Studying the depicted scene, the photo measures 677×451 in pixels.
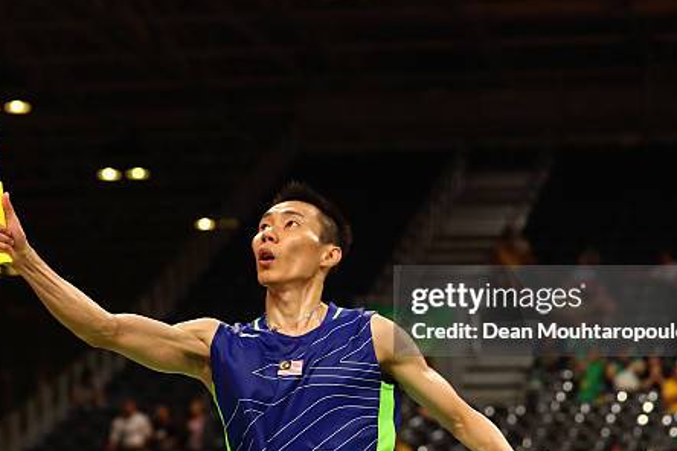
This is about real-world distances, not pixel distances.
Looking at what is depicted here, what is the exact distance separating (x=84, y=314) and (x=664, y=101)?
2252 cm

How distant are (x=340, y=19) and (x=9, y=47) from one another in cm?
472

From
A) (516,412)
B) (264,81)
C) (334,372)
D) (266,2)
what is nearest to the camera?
(334,372)

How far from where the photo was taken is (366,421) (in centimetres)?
531

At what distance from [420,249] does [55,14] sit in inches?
234

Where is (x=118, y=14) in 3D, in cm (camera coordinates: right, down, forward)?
(-286, -274, 2431)

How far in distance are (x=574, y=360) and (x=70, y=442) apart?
21.9 ft

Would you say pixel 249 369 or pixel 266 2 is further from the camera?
pixel 266 2

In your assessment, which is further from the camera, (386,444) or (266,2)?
(266,2)

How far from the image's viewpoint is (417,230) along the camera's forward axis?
27054 mm

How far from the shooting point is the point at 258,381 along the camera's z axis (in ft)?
17.5

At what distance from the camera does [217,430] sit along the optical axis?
20505 millimetres

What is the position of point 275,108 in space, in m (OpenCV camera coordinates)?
(-1.00, -1.85, 29.77)

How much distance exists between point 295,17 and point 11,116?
680 centimetres

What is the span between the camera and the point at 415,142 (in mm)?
28245

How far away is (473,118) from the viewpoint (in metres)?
27.9

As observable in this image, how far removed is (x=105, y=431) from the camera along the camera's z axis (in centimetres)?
2209

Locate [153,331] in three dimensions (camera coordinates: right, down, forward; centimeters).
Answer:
(-55, 31, 557)

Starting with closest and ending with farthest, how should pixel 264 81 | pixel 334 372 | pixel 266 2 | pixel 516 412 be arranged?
pixel 334 372
pixel 516 412
pixel 266 2
pixel 264 81

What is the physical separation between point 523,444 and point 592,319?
7929mm

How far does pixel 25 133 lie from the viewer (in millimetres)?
31300

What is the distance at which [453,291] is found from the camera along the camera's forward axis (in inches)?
425

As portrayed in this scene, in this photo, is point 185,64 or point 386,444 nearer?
point 386,444
